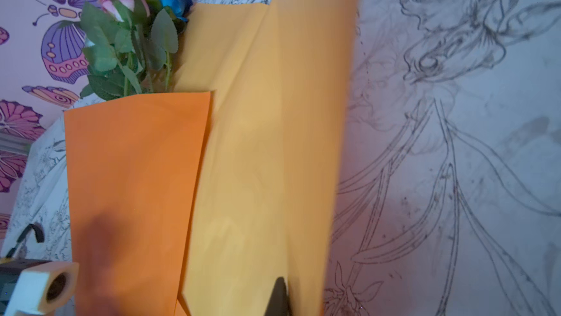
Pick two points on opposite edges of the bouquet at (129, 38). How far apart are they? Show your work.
True span ≈ 11.8 cm
Edge pixels: (86, 38), (177, 38)
Apparent span = 177 − 86 = 91 px
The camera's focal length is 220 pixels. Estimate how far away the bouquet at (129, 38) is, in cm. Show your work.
Depth = focal length × true span / apparent span = 220 × 11.8 / 91 = 28.5 cm
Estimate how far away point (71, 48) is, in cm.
44.1
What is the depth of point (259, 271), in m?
0.17
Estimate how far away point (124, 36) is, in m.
0.28
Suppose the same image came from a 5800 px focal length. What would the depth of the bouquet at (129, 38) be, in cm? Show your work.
Depth = focal length × true span / apparent span = 5800 × 11.8 / 91 = 752.1 cm
